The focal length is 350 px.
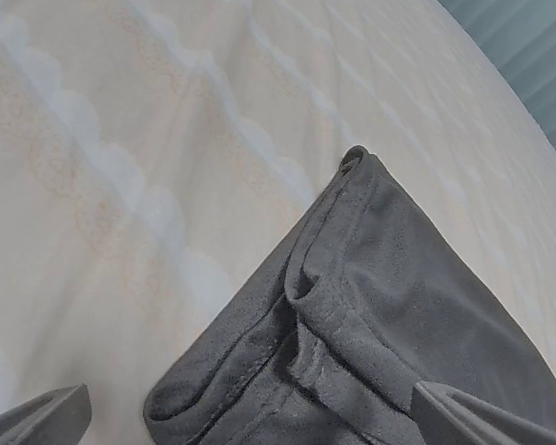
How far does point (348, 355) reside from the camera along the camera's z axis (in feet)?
0.40

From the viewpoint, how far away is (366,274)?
153 millimetres

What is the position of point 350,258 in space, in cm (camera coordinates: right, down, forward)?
(3.2, 1.6, 15.3)

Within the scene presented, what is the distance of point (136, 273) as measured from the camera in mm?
109

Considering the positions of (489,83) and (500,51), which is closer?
(489,83)

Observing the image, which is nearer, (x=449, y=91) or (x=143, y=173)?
(x=143, y=173)

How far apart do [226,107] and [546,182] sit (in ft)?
2.40

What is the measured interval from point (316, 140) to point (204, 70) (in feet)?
0.25

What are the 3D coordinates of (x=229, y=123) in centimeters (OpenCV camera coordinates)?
(-2.4, -4.9, 16.8)

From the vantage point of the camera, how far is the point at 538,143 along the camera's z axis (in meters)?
0.84

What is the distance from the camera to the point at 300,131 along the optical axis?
0.649 feet

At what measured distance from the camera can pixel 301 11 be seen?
27.9cm

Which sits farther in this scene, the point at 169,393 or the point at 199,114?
the point at 199,114

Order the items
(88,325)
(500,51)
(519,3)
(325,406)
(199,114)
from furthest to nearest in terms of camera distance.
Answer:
(500,51)
(519,3)
(199,114)
(325,406)
(88,325)

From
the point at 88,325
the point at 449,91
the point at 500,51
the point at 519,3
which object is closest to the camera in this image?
the point at 88,325

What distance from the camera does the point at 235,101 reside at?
178 millimetres

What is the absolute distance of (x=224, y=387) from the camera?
101 mm

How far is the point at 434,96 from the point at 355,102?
0.18m

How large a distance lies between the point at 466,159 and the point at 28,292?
378mm

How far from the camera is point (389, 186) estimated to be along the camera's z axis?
19.0cm

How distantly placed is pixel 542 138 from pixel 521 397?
1.09 metres

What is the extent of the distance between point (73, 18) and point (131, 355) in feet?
0.51

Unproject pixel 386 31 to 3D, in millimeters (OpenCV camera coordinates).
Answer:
(137, -234, 396)
